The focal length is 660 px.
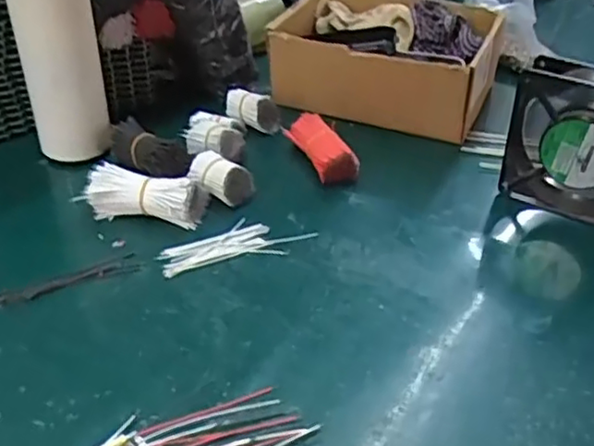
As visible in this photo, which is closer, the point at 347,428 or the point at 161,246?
the point at 347,428

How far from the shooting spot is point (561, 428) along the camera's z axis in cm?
37.7

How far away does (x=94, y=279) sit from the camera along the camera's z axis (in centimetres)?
48.4

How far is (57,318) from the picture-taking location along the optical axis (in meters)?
0.450

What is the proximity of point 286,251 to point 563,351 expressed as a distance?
21.5 centimetres

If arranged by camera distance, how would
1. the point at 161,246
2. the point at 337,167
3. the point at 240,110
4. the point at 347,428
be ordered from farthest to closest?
the point at 240,110
the point at 337,167
the point at 161,246
the point at 347,428

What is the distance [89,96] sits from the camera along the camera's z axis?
578 millimetres

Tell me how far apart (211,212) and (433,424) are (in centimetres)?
26.0

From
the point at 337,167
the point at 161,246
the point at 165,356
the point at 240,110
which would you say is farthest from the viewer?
the point at 240,110

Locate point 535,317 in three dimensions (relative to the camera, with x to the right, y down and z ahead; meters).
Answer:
(0.169, 0.067, 0.454)

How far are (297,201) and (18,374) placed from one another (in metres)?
0.254

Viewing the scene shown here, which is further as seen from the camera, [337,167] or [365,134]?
[365,134]

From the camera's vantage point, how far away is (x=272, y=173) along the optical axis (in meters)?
0.598

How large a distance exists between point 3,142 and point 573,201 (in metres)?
0.526

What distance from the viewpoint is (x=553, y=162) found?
533 millimetres

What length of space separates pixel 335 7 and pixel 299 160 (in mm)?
216

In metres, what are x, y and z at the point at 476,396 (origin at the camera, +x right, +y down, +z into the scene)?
(0.110, 0.107, 0.396)

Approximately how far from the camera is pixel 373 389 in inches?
15.66

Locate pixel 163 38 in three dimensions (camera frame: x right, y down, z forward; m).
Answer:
(-0.131, -0.181, 0.655)

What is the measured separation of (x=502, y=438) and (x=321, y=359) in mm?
120

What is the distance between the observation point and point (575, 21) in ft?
3.282

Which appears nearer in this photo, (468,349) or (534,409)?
(534,409)

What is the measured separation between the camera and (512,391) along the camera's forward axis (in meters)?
0.399
